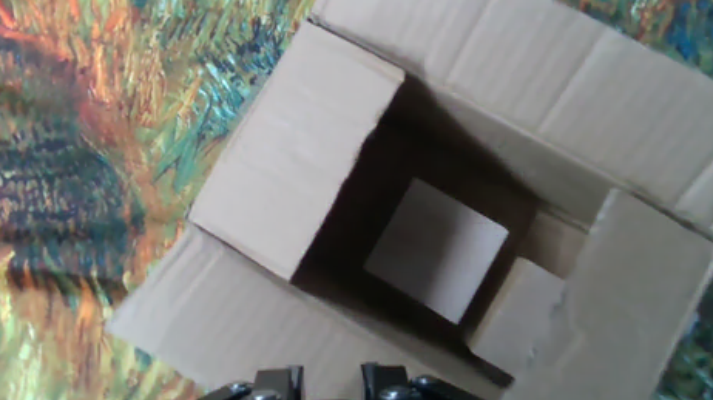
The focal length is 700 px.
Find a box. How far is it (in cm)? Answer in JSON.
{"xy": [422, 68], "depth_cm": 31.1}
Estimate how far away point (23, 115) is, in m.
0.457
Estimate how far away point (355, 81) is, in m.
0.302
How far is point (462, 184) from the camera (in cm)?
43.1
